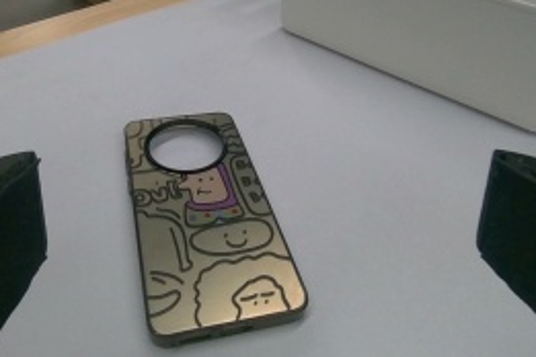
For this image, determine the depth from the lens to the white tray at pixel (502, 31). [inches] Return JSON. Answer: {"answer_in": 12.6}
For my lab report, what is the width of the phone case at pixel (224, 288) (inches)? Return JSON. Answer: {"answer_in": 2.9}
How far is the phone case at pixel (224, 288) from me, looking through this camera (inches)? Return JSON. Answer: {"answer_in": 8.5}
